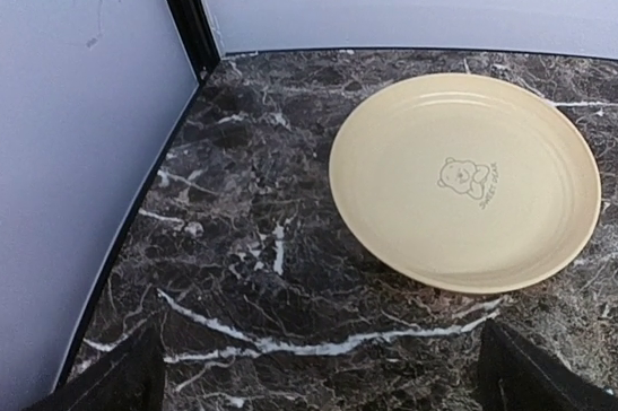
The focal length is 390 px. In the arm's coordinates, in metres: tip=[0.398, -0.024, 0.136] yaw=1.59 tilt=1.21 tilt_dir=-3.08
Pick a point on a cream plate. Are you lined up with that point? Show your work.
Cream plate: at (466, 181)
Going straight down, the gripper lands at: (348, 407)
Error right in the image ≈ 0.097 m
Error up in the image ≈ 0.147 m
Image right, in the arm's axes = (cos(yaw), sin(yaw)) = (cos(1.59), sin(1.59)) = (-0.019, 1.000)
Image up, in the arm's axes = (-sin(yaw), cos(yaw)) = (-1.000, -0.019)
Move = error right * image right + error up * image up = 0.097 * (-0.019, 1.000) + 0.147 * (-1.000, -0.019) = (-0.149, 0.094) m
Goal = tip + move = (0.398, -0.024) + (-0.149, 0.094) = (0.249, 0.070) m
Length of the move = sqrt((-0.149)^2 + 0.094^2) = 0.176 m
Lined up (within 0.02 m)? 0.176 >= 0.02, so no
